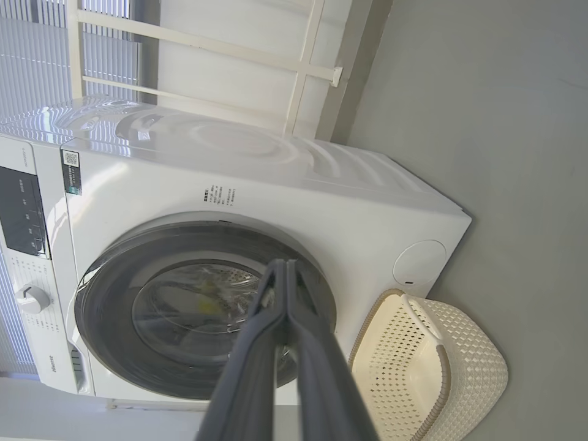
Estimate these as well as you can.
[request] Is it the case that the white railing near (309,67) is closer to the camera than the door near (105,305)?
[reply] No.
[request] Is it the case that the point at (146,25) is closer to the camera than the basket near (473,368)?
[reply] No.
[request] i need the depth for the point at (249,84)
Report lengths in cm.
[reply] Approx. 105.6 centimeters.
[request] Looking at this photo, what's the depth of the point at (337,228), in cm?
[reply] Approx. 48.5 centimeters.
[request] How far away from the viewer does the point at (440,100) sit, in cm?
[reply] Approx. 67.8 centimeters.
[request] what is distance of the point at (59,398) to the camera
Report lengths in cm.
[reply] Approx. 157.0 centimeters.
